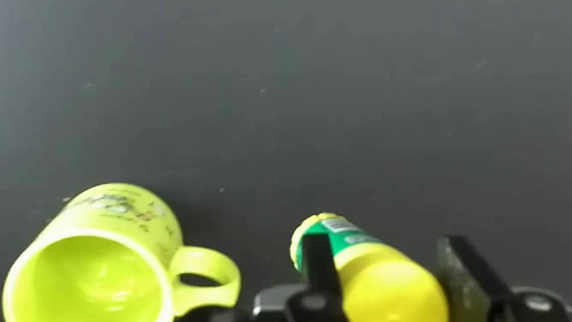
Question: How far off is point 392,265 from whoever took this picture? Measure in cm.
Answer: Around 15.8 centimetres.

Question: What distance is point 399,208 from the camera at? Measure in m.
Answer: Around 0.429 metres.

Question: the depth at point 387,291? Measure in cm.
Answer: Around 15.6 centimetres.

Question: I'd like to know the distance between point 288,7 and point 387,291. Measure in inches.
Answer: Around 10.6 inches.

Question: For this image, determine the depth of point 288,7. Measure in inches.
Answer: Around 15.5 inches.

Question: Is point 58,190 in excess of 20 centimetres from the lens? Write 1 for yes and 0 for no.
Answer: 1

